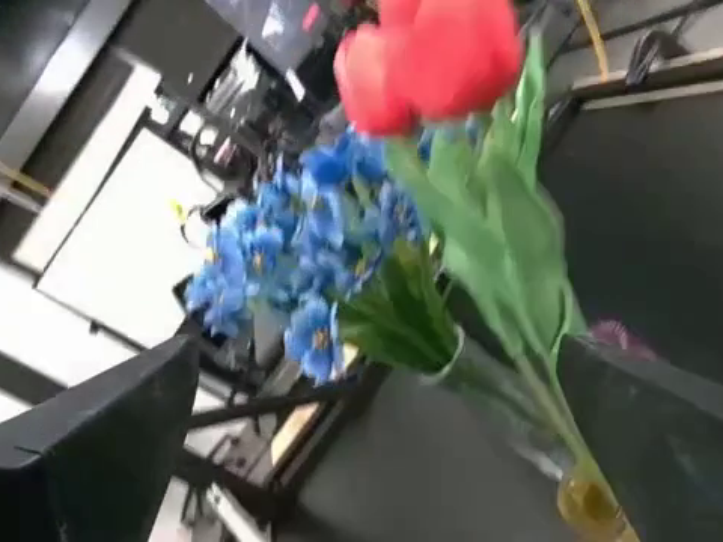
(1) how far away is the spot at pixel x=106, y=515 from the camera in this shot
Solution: The spot at pixel x=106, y=515 sits about 0.070 m away.
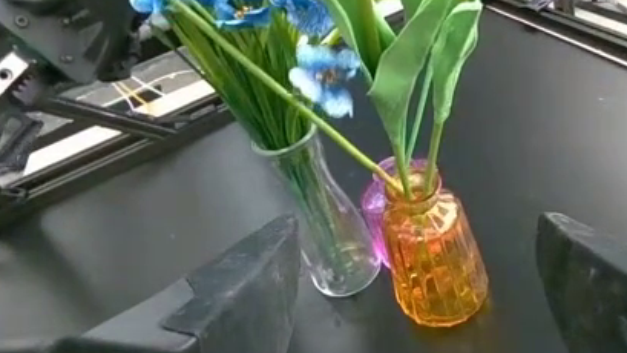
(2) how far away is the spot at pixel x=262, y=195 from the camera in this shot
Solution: The spot at pixel x=262, y=195 sits about 0.542 m away.
